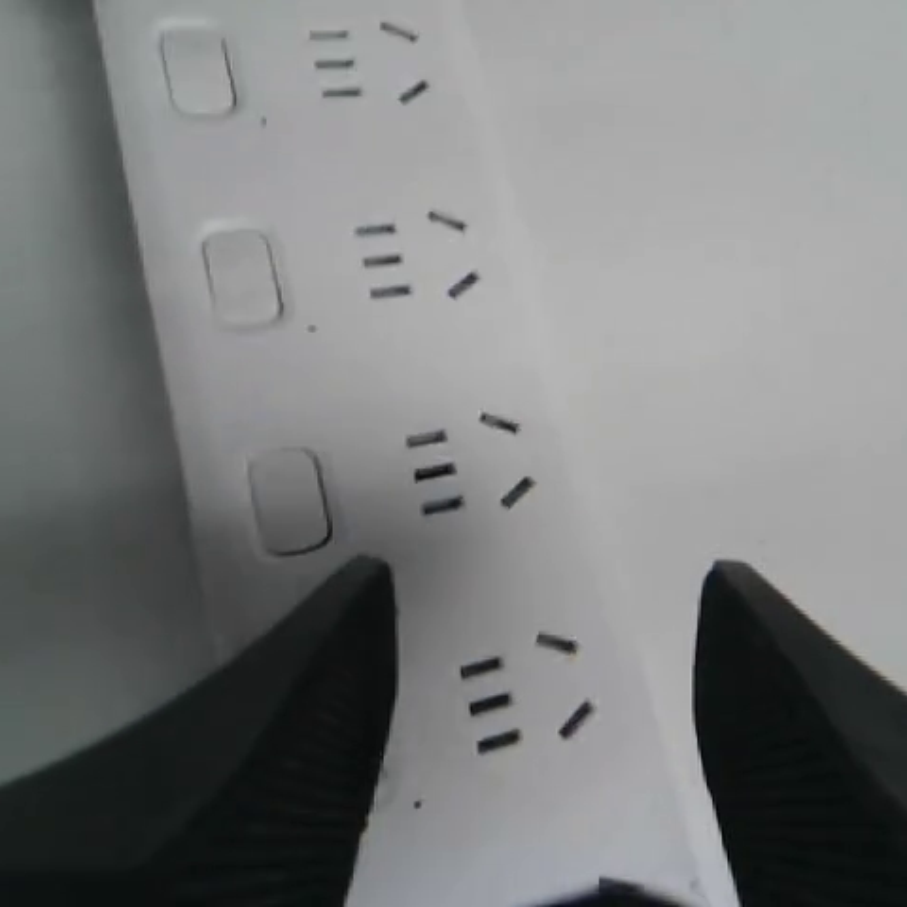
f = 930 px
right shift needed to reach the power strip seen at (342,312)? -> no
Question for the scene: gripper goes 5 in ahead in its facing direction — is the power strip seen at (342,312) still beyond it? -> no
